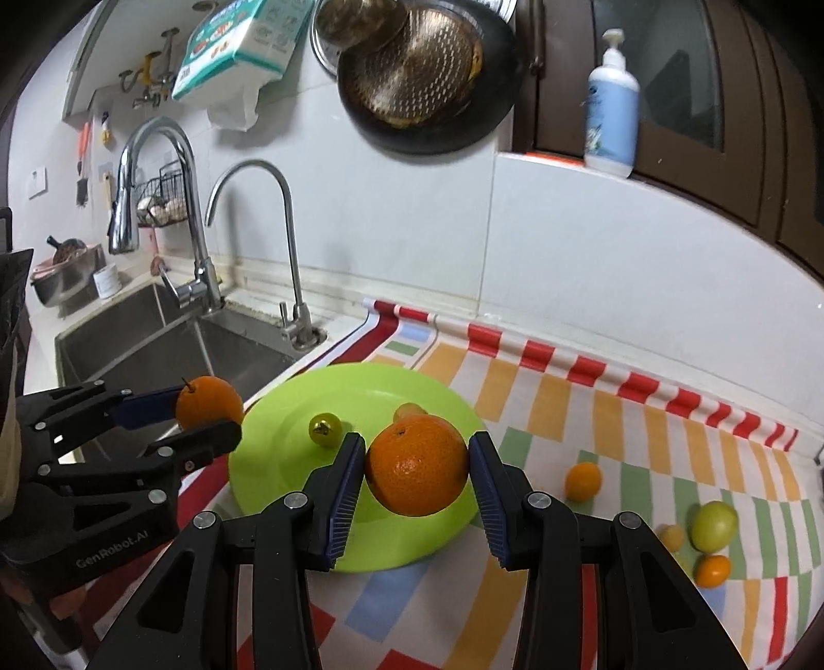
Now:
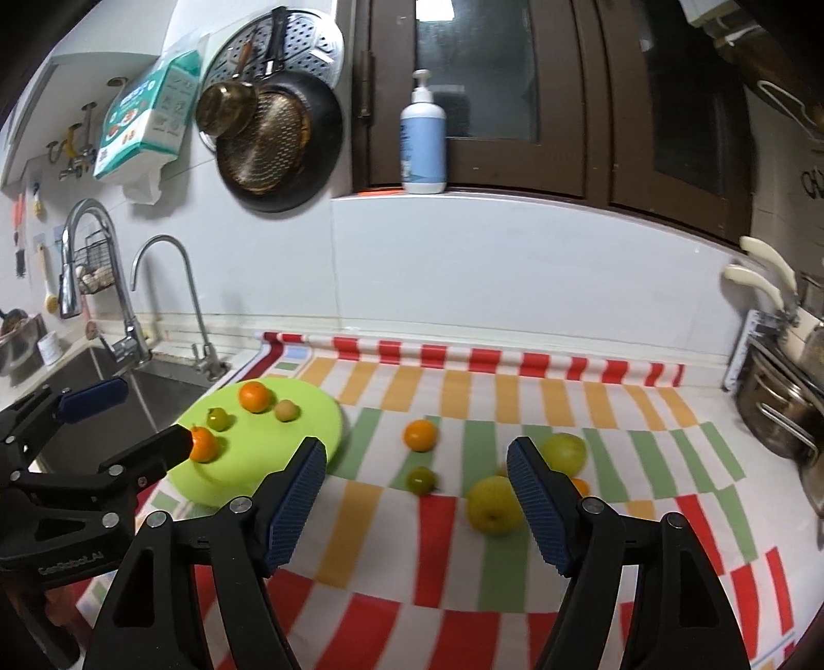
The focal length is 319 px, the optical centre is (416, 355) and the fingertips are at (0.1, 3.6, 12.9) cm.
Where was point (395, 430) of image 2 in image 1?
[549, 466]
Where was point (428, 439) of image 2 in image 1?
[596, 489]
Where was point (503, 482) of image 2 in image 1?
[665, 551]
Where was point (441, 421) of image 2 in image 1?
[598, 460]
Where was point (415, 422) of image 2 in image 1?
[581, 464]
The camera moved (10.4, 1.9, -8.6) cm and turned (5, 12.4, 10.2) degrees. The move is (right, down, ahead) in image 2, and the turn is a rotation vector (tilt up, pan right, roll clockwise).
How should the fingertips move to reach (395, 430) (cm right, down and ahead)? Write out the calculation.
Match in image 1: (549, 466)
Lens distortion: too large to triangulate
Depth ≈ 35.8 cm
Right of the camera ≈ -2.4 cm
Down from the camera ≈ 8.7 cm
Offset = (right, down, depth) − fingertips = (-2.4, 8.7, 35.8) − (0.1, 3.6, 12.9) = (-2.5, 5.1, 22.9) cm
Between the fingers? no
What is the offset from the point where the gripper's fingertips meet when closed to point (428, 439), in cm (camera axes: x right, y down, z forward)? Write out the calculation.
Match in image 1: (596, 489)
Lens distortion: too large to triangulate
Depth ≈ 32.0 cm
Right of the camera ≈ 1.2 cm
Down from the camera ≈ 8.7 cm
Offset = (right, down, depth) − fingertips = (1.2, 8.7, 32.0) − (0.1, 3.6, 12.9) = (1.1, 5.1, 19.1) cm
Between the fingers? no
